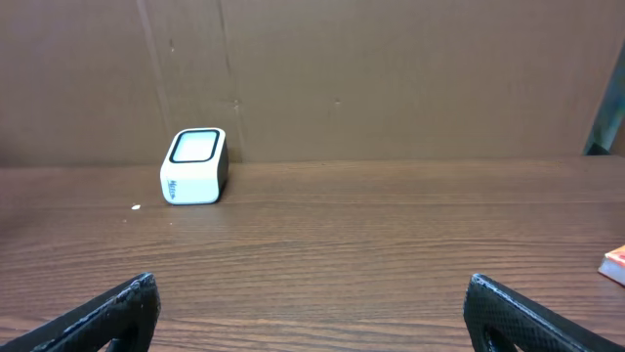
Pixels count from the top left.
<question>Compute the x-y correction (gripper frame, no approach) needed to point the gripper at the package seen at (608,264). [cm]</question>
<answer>right 31.6, then down 15.4</answer>
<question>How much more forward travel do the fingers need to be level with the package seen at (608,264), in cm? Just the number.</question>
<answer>19.5</answer>
